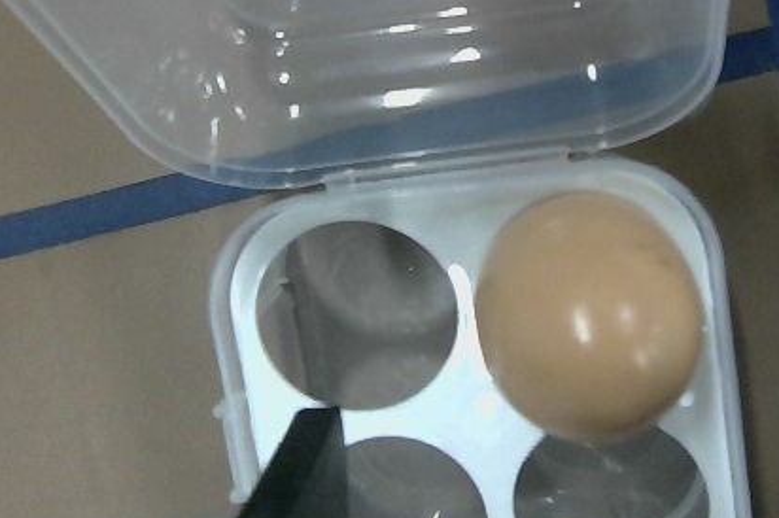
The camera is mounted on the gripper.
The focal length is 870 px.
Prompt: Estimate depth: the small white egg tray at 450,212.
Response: Approx. 17.8 cm.

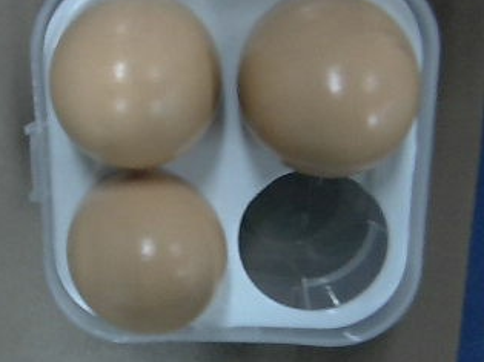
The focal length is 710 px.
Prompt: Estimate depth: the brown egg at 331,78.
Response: Approx. 15.6 cm.

